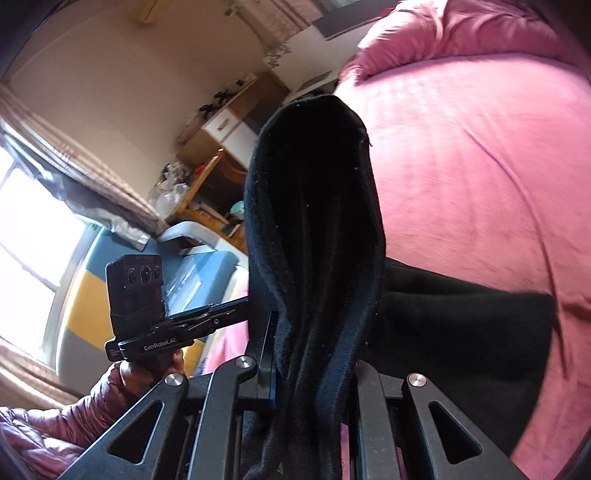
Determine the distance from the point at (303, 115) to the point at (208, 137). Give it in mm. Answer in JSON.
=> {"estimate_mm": 1476}
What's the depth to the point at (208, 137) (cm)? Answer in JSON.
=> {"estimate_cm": 123.8}
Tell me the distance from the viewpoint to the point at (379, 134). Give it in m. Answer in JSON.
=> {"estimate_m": 0.418}
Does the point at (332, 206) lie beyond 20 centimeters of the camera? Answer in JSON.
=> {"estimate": false}
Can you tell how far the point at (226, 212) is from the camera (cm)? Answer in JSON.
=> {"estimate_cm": 159.8}
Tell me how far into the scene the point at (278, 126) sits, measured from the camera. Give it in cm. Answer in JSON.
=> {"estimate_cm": 7.2}
